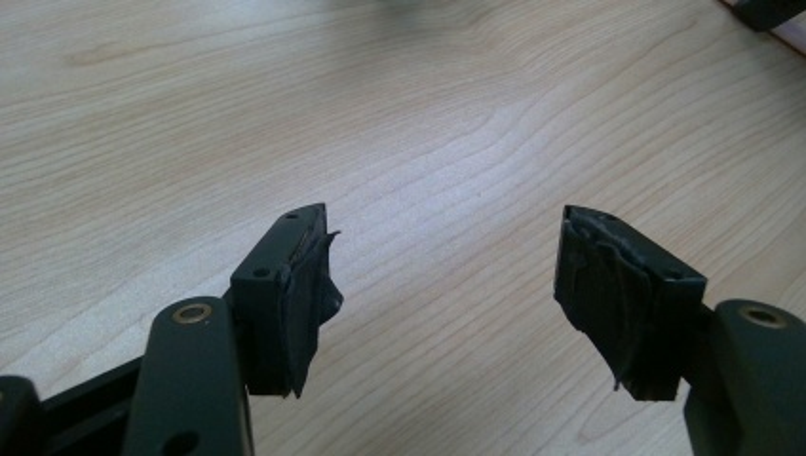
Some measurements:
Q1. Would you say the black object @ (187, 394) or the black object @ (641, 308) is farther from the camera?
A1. The black object @ (641, 308) is more distant.

